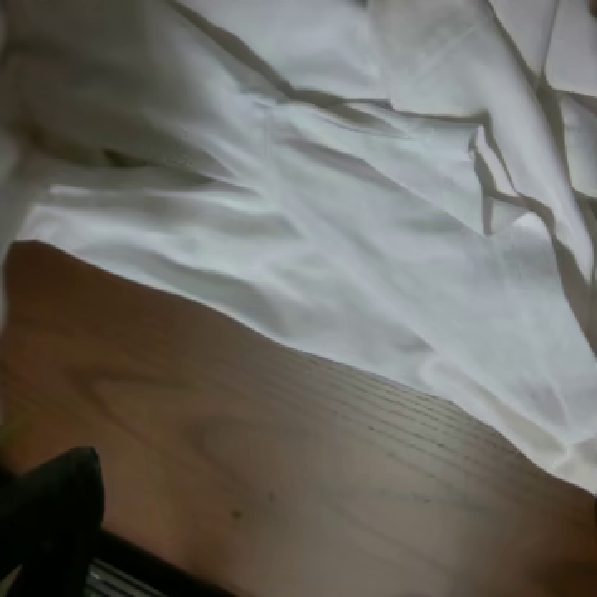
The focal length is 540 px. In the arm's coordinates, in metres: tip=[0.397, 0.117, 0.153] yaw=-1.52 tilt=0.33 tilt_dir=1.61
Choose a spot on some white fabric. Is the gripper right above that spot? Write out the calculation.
White fabric: at (423, 181)
Going straight down, the gripper lands at: (463, 250)
Gap right in the image ≈ -0.018 m
Gap up in the image ≈ 0.026 m
Image right, in the arm's axes = (cos(yaw), sin(yaw)) = (cos(-1.52), sin(-1.52)) = (0.051, -0.999)
Image up, in the arm's axes = (-sin(yaw), cos(yaw)) = (0.999, 0.051)
Move = gap right × image right + gap up × image up = -0.018 × (0.051, -0.999) + 0.026 × (0.999, 0.051) = (0.025, 0.019) m
New position = tip + move = (0.397, 0.117) + (0.025, 0.019) = (0.422, 0.136) m
Length of the move = √(0.025² + 0.019²) = 0.031 m
Lined up (within 0.02 m)? 0.031 ≥ 0.02, so no
